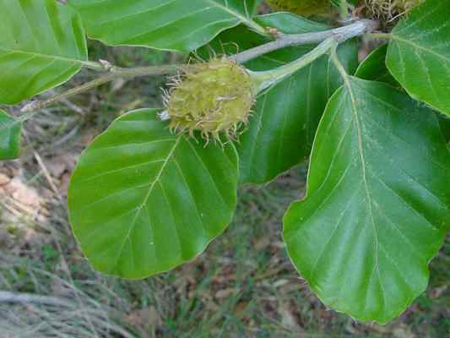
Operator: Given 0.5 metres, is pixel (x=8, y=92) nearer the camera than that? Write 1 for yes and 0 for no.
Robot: 1
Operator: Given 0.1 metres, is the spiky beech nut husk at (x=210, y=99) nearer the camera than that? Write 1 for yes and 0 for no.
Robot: 0
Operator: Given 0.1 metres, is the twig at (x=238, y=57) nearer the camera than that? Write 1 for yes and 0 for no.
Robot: 0
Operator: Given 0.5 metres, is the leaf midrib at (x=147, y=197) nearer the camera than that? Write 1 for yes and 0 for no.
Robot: 1
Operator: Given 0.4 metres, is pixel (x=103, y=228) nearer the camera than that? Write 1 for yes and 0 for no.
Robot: 1
